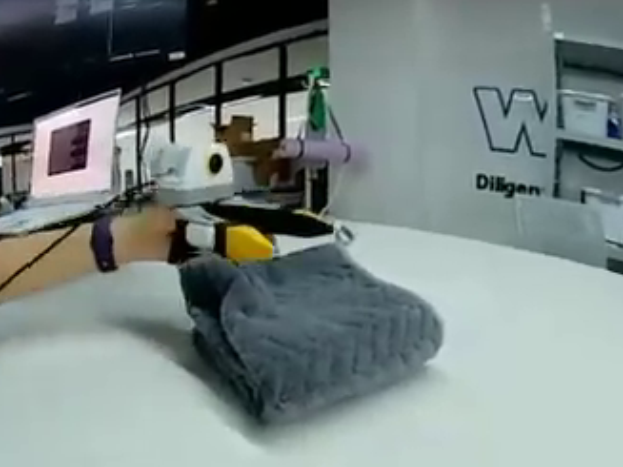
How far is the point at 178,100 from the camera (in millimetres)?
5380

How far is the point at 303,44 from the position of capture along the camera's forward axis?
400.5cm

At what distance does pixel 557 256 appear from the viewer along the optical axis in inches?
52.62

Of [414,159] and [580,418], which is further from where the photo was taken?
[414,159]

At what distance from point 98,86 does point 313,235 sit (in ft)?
2.272

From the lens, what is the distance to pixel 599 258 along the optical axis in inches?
52.14

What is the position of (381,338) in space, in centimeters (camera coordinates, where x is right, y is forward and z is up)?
(5.5, 29.9, -8.0)

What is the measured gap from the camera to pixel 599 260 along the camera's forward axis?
1321 mm

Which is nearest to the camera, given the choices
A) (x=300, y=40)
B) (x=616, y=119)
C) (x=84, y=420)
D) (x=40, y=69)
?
(x=84, y=420)

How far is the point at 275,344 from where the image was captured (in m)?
0.268

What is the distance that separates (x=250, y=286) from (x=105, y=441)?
0.167 m

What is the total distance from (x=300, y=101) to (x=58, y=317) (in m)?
3.959

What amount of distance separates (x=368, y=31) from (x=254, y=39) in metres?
1.902

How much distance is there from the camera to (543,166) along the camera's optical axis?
2350mm

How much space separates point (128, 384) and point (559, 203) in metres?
1.619

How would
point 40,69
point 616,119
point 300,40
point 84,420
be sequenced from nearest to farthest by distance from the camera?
1. point 84,420
2. point 40,69
3. point 616,119
4. point 300,40

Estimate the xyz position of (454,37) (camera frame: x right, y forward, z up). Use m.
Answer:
(1.003, 2.551, 1.486)

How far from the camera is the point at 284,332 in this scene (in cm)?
28.3

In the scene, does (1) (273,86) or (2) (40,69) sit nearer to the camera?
(2) (40,69)

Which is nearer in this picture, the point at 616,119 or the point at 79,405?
the point at 79,405

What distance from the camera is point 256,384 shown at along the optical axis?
253mm

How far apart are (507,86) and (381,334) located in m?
2.727

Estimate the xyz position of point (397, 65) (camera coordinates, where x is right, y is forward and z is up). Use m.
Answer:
(0.619, 2.771, 1.280)
